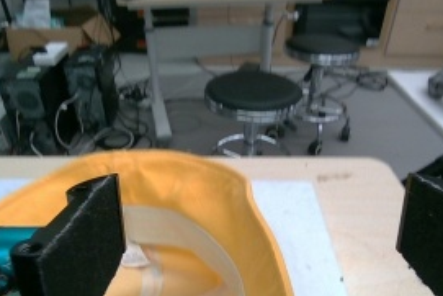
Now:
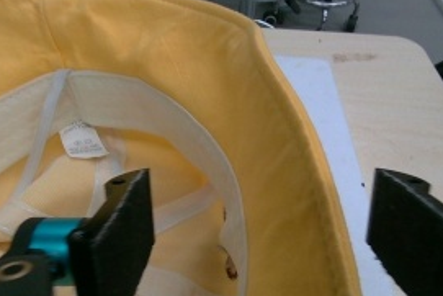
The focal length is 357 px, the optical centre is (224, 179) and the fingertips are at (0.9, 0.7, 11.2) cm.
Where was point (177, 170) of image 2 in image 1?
[200, 274]
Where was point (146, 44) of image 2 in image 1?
[178, 189]
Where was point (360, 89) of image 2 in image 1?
[339, 202]
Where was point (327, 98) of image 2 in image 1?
[311, 213]
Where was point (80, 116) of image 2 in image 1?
[130, 237]
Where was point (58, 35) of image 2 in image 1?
[121, 184]
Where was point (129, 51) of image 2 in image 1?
[167, 193]
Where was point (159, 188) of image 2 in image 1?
[186, 288]
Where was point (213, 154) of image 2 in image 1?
[225, 261]
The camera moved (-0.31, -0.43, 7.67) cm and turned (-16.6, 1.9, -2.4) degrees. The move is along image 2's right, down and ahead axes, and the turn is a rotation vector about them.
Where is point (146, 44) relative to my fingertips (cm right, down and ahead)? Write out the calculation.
Same point in image 1: (178, 189)
Lens distortion: small
With the camera's turn undone = (178, 189) rotated by (16.6, -1.9, 2.4) degrees = (166, 81)
Disparity in y = 81 − 44 = 37 px
Pixels from centre = 81 − 179 = -98 px
Depth = (focal length × move down − pixels from centre × move ahead) / disparity = (357 × (-0.43) − (-98) × 7.67) / 37 = (-153.51 − (-751.66)) / 37 = 598.15 / 37 = 16.2 cm
Right of the camera = (x − centre x) × depth / focal length = (146 − 224) × 16.2 / 357 = -3.5 cm
Down from the camera = (y − centre y) × depth / focal length = (44 − 179) × 16.2 / 357 = -6.1 cm
Offset = (right, down, depth) − fingertips = (-3.5, -6.1, 16.2) − (0.9, 0.7, 11.2) = (-4.4, -6.8, 5.0) cm
If I closed now, would that point be between the fingertips? no
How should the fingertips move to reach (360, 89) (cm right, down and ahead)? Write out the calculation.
Same point in image 1: (339, 202)
Lens distortion: small
With the camera's turn undone = (339, 202) rotated by (16.6, -1.9, 2.4) degrees = (329, 102)
Disparity in x = 329 − 360 = -31 px
Pixels from centre = 329 − 224 = 105 px
Depth = (focal length × move right − pixels from centre × move ahead) / disparity = (357 × (-0.31) − 105 × 7.67) / (-31) = (-110.67 − 805.35) / (-31) = -916.02 / (-31) = 29.5 cm
Right of the camera = (x − centre x) × depth / focal length = (360 − 224) × 29.5 / 357 = 11.2 cm
Down from the camera = (y − centre y) × depth / focal length = (89 − 179) × 29.5 / 357 = -7.4 cm
Offset = (right, down, depth) − fingertips = (11.2, -7.4, 29.5) − (0.9, 0.7, 11.2) = (10.3, -8.1, 18.3) cm
If I closed now, would that point be between the fingertips? no
